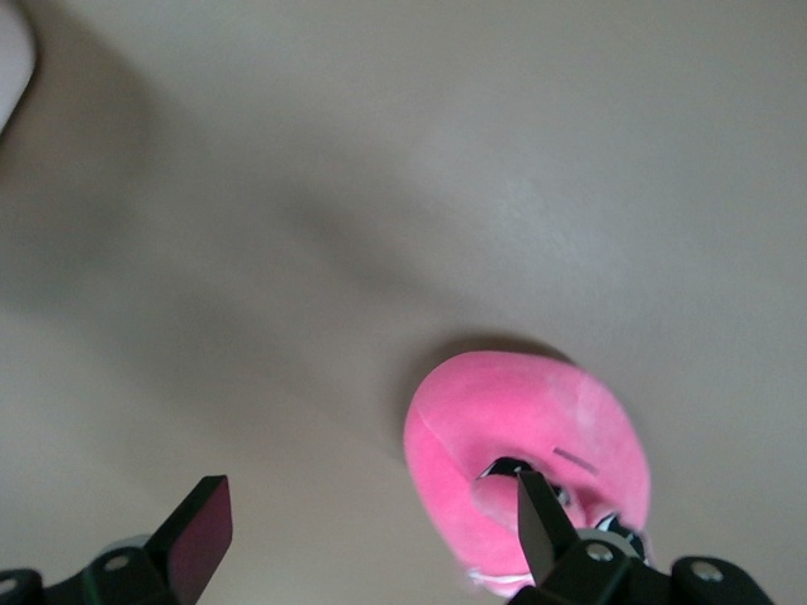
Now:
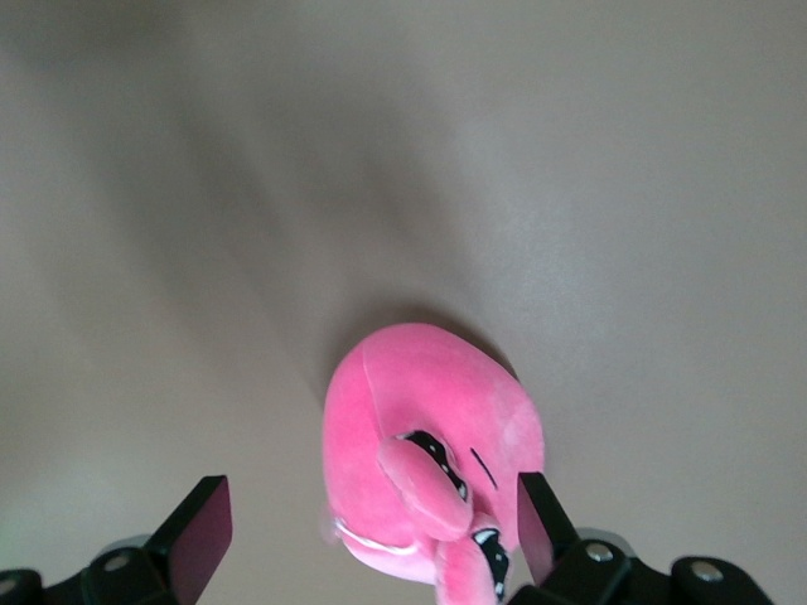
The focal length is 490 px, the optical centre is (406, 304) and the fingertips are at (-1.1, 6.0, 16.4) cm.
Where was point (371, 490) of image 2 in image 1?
[484, 531]
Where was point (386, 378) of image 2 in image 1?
[448, 424]
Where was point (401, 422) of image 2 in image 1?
[480, 458]
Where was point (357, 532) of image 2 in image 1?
[494, 573]
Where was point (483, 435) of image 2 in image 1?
[559, 431]
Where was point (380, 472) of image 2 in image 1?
[481, 514]
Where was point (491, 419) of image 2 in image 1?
[559, 412]
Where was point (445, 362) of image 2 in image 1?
[492, 382]
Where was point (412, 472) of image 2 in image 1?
[507, 504]
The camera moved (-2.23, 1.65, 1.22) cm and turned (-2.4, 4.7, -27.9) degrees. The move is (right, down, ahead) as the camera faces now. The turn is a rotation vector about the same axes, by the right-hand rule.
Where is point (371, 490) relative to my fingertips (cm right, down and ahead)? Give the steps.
Match in image 1: (484, 531)
Lens distortion: small
With the camera's turn undone = (484, 531) rotated by (2.4, -4.7, 27.9) degrees = (336, 507)
Parallax in x = 336 - 371 = -35 px
Pixels from centre = 336 - 406 = -70 px
Depth = (focal length * move right - pixels from centre * move ahead) / parallax = (490 * (-2.23) - (-70) * 1.22) / (-35) = (-1092.7 - (-85.4)) / (-35) = -1007.3 / (-35) = 28.8 cm
Right of the camera ~ -2.1 cm
Down from the camera ~ 11.1 cm
Offset = (right, down, depth) - fingertips = (-2.1, 11.1, 28.8) - (-1.1, 6.0, 16.4) = (-1.0, 5.1, 12.4) cm
Between the fingers? no
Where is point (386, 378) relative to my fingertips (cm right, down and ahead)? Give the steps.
Match in image 1: (448, 424)
Lens distortion: small
With the camera's turn undone = (448, 424) rotated by (2.4, -4.7, 27.9) degrees = (353, 399)
Parallax in x = 353 - 386 = -33 px
Pixels from centre = 353 - 406 = -53 px
Depth = (focal length * move right - pixels from centre * move ahead) / parallax = (490 * (-2.23) - (-53) * 1.22) / (-33) = (-1092.7 - (-64.66)) / (-33) = -1028.04 / (-33) = 31.2 cm
Right of the camera = (x - centre x) * depth / focal length = (386 - 406) * 31.2 / 490 = -1.3 cm
Down from the camera = (y - centre y) * depth / focal length = (378 - 304) * 31.2 / 490 = 4.7 cm
Offset = (right, down, depth) - fingertips = (-1.3, 4.7, 31.2) - (-1.1, 6.0, 16.4) = (-0.2, -1.3, 14.8) cm
Between the fingers? no
